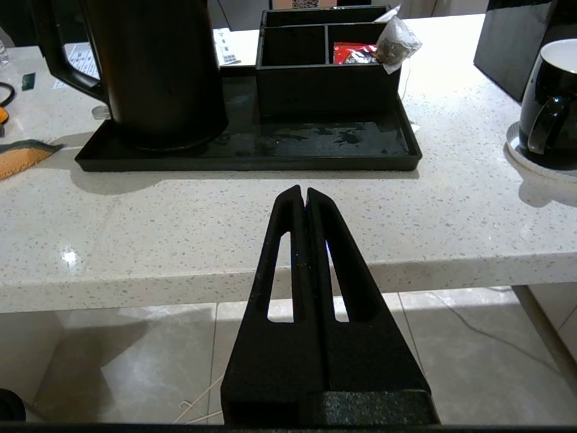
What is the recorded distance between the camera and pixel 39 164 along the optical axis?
0.488m

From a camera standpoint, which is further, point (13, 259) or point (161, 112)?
point (161, 112)

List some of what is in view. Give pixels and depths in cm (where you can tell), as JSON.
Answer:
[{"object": "black tray", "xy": [258, 151]}, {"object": "dark cup", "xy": [576, 102], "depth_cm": 37.6}, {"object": "small grey-white tea bag", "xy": [396, 41], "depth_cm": 47.5}, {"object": "black kettle", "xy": [155, 67], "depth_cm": 43.4}, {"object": "red packet", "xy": [357, 53], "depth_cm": 55.7}, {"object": "black divided box", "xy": [327, 67]}]

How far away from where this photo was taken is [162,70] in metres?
0.438

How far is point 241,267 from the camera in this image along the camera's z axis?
13.68 inches

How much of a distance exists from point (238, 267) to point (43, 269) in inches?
7.61

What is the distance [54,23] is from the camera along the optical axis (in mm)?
445

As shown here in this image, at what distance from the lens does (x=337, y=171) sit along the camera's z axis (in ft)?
1.490

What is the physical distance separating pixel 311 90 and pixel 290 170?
0.432 feet

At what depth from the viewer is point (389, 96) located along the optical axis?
1.722ft

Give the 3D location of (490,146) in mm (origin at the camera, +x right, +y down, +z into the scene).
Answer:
(238, -83, 470)

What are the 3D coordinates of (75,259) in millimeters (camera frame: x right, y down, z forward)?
(-209, 42, 370)

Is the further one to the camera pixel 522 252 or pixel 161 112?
pixel 161 112

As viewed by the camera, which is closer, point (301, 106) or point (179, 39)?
point (179, 39)

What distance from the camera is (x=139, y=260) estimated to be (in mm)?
365

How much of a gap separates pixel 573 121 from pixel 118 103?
493mm

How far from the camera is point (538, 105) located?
40.0 cm

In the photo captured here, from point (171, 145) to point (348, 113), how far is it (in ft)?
0.795
